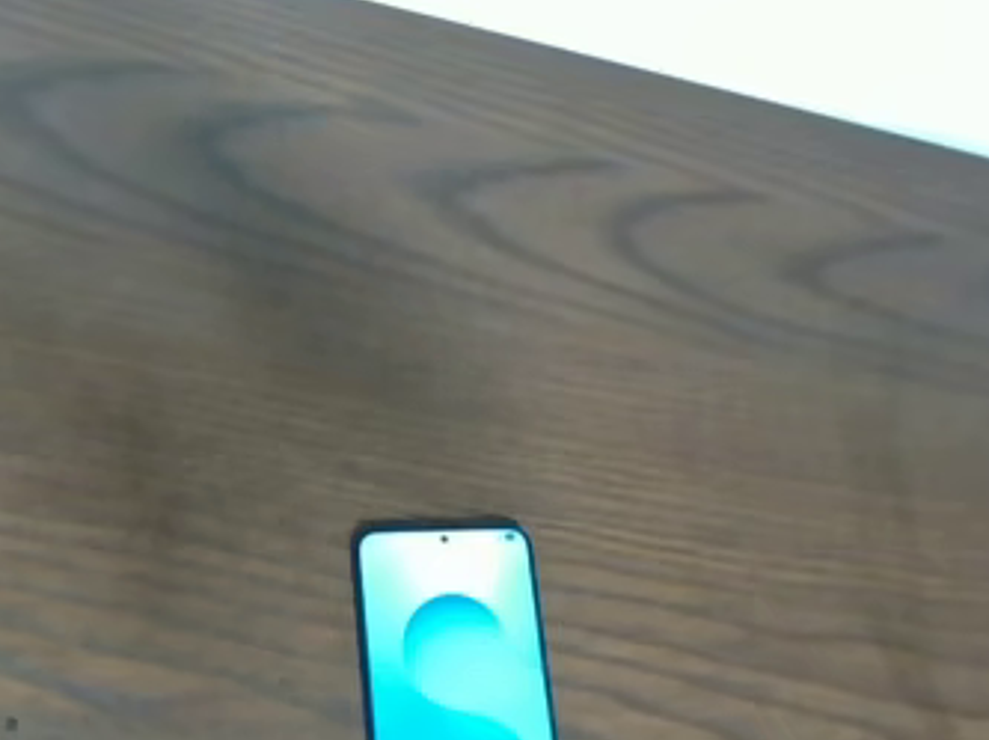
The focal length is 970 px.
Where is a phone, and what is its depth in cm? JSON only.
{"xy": [455, 687], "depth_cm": 37.4}
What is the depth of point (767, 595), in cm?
43.5
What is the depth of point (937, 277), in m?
0.524
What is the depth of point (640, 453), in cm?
43.8
